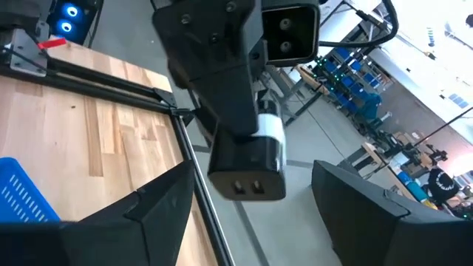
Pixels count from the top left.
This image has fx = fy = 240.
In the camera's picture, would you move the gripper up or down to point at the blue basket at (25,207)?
Down.
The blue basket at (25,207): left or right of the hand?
Left.
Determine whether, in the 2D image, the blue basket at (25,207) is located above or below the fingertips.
Below.
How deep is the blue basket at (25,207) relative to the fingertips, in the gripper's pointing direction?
14.6 cm.
